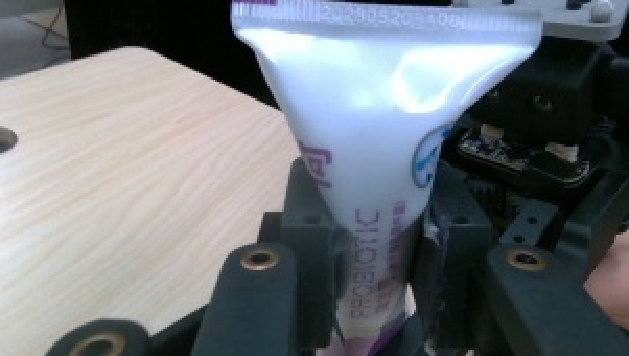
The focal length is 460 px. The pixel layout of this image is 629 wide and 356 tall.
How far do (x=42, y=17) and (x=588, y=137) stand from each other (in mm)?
2009

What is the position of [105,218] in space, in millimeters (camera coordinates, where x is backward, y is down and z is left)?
(-352, 31, 160)

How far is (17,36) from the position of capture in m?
1.645

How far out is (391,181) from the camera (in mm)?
80

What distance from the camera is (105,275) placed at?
0.312 m

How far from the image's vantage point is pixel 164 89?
52.9 centimetres

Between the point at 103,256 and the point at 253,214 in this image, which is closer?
the point at 103,256

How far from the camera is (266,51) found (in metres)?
0.076

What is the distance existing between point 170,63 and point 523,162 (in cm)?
50.9

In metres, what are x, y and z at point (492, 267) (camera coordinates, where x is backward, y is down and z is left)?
(-0.070, 0.014, -0.027)

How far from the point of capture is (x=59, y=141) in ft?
1.353

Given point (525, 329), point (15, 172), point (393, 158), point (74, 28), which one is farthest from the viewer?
point (74, 28)

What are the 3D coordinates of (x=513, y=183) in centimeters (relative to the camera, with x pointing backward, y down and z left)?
(-17.2, 0.2, -7.6)

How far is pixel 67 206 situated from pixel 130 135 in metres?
0.111

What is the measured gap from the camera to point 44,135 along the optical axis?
415 millimetres

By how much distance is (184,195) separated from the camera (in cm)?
39.4

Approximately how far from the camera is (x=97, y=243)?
13.05 inches

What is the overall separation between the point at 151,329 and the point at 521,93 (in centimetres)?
25.1

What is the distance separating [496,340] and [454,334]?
12 millimetres

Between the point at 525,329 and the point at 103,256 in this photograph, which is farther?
the point at 103,256

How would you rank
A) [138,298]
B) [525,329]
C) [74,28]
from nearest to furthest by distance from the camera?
[525,329] → [138,298] → [74,28]

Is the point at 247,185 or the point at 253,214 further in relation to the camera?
the point at 247,185
